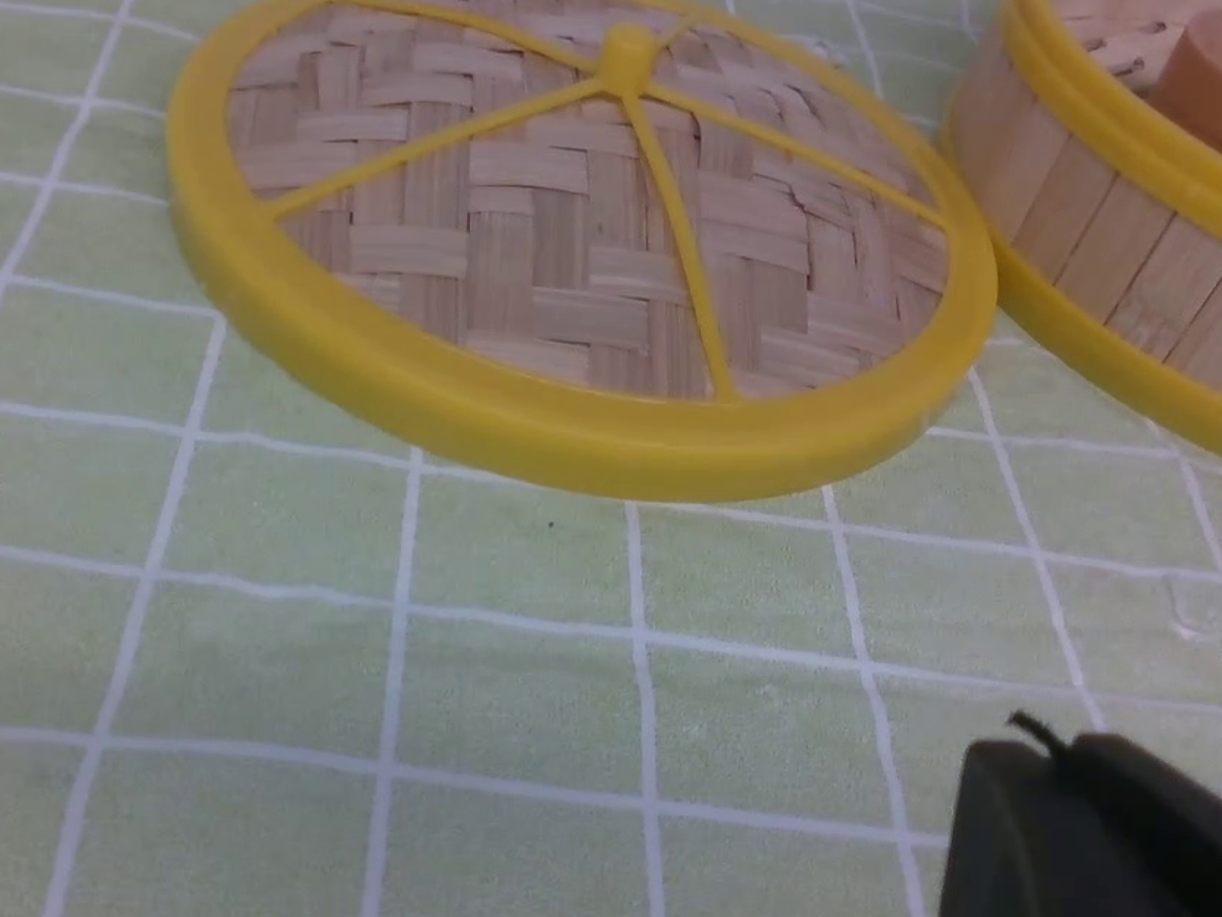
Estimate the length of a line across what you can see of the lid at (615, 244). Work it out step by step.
True size ≈ 20.8 cm
Edge pixels: (168, 109), (977, 354)
Size in pixels = sqrt((977 - 168)^2 + (354 - 109)^2) = 845 px
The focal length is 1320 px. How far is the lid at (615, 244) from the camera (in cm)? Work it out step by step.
Depth = focal length * true size / size in pixels = 1320 * 20.8 / 845 = 32.5 cm
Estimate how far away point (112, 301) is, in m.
0.300
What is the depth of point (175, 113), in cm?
32.4
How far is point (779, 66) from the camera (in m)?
0.396
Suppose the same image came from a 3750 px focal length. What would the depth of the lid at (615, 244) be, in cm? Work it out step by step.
Depth = focal length * true size / size in pixels = 3750 * 20.8 / 845 = 92.3 cm
